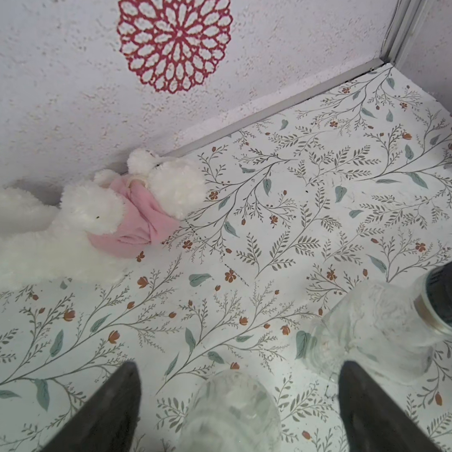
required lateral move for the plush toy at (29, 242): left
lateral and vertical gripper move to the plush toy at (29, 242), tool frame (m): left 0.241, down 0.081
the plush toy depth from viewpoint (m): 0.317
